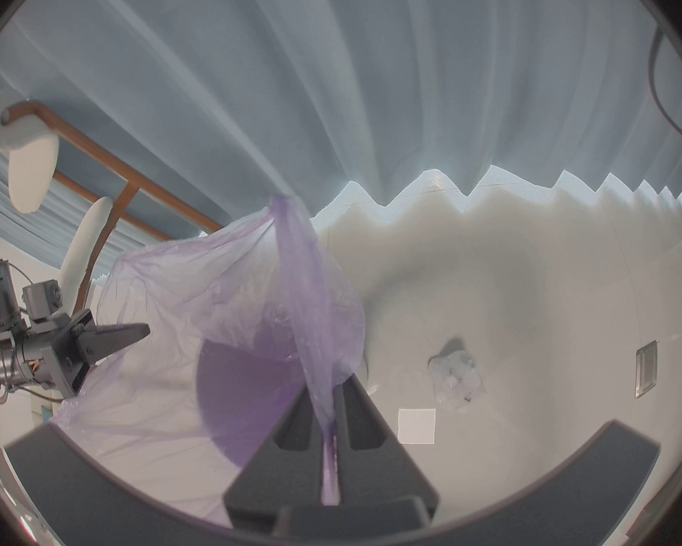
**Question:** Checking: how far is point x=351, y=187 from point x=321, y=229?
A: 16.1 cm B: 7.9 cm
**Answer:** A

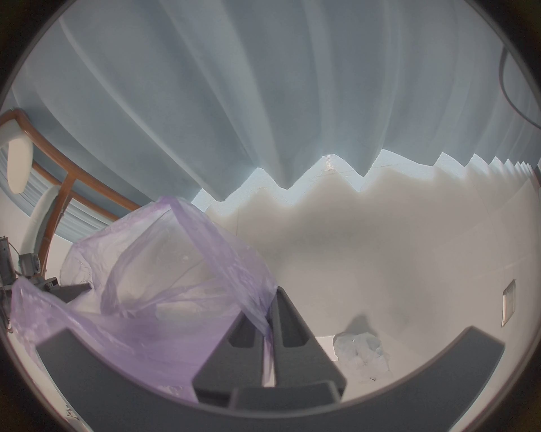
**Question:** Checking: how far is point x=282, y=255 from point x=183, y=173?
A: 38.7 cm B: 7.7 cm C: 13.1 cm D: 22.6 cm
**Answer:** A

